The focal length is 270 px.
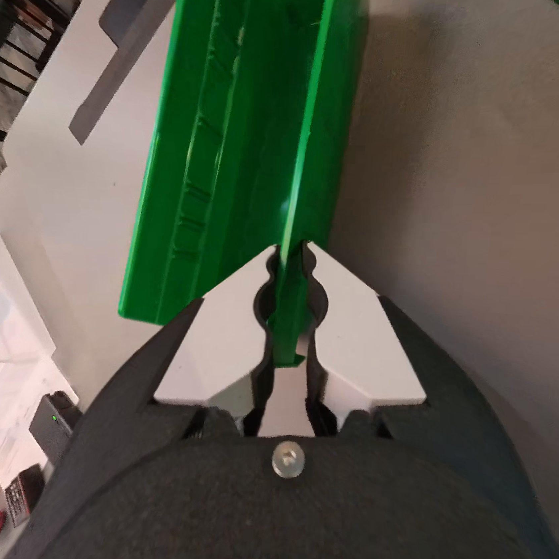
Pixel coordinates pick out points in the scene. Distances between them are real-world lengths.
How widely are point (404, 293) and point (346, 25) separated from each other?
169 mm

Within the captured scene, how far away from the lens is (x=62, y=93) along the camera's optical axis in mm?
403

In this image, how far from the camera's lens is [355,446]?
51mm

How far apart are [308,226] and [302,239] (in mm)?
14

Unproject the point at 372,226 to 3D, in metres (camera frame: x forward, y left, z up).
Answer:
(0.204, -0.074, 0.041)

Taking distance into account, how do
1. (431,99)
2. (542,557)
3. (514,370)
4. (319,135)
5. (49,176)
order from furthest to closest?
1. (49,176)
2. (431,99)
3. (514,370)
4. (319,135)
5. (542,557)

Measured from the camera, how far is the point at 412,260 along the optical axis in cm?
19.0

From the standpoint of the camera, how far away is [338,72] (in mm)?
148

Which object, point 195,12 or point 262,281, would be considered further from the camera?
point 195,12

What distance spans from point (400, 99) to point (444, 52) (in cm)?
4.1

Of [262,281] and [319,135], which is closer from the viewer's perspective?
[262,281]

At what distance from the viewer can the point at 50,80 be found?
42.0 cm

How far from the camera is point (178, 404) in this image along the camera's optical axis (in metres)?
0.064

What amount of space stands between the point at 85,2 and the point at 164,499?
616 mm

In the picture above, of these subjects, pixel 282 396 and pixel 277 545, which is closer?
pixel 277 545

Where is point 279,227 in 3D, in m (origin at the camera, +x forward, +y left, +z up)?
(0.223, -0.002, 0.043)

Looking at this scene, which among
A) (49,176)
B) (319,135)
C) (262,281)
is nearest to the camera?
(262,281)

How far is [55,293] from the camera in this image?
0.396 m

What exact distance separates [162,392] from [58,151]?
19.28 inches

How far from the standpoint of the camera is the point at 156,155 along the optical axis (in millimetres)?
166

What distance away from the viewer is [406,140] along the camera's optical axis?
19.6 centimetres

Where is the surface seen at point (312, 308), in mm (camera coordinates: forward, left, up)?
(110, -14, -12)
